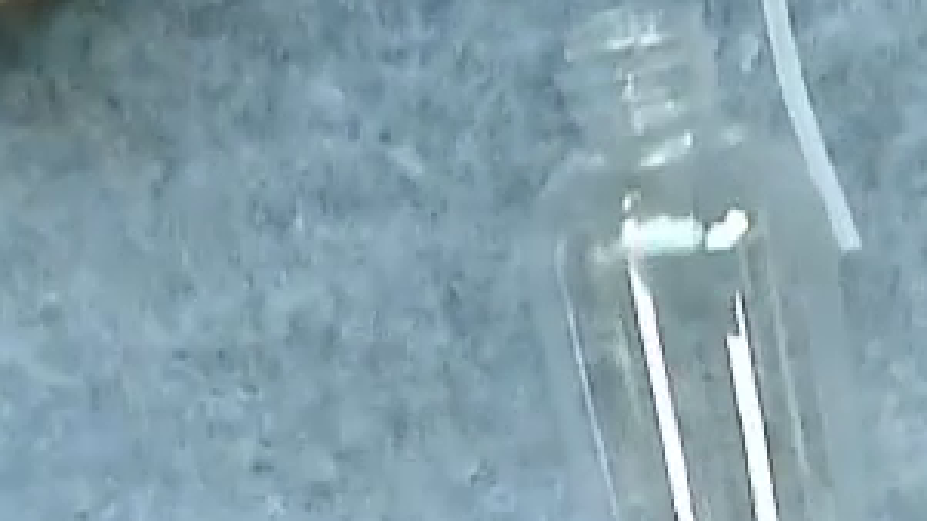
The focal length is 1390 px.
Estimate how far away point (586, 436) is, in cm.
21.2
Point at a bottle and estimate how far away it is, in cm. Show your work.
Position in the image: (685, 260)
Opposite edges: (569, 427), (850, 392)
Size in pixels = sqrt((850 - 569)^2 + (427 - 392)^2) = 283 px
Physical size ≈ 4.2 cm
Distance from the camera = focal length * physical size / size in pixels = 1390 * 4.2 / 283 = 20.6 cm
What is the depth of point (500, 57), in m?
0.190
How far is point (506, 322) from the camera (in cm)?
20.6
